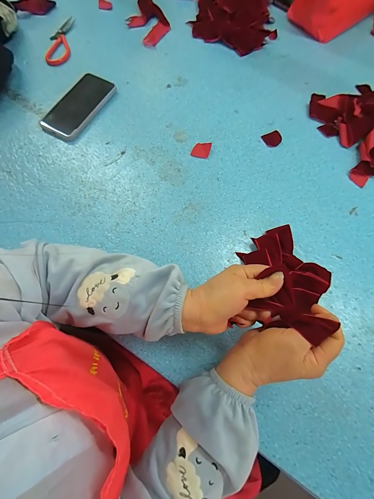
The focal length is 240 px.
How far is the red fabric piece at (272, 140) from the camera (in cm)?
48.1
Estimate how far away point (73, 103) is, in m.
0.477
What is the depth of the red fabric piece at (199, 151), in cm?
46.3
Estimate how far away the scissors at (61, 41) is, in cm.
54.9
